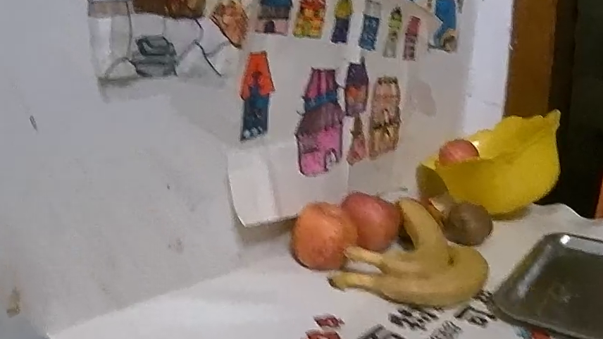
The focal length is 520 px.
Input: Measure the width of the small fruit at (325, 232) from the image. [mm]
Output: Approximately 55 mm.
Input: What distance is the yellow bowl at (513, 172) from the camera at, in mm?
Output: Approximately 637 mm.
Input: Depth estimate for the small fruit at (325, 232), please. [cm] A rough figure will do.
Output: Approximately 47 cm.
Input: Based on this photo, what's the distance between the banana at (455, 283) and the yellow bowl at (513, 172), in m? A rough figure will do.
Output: Approximately 0.27 m.
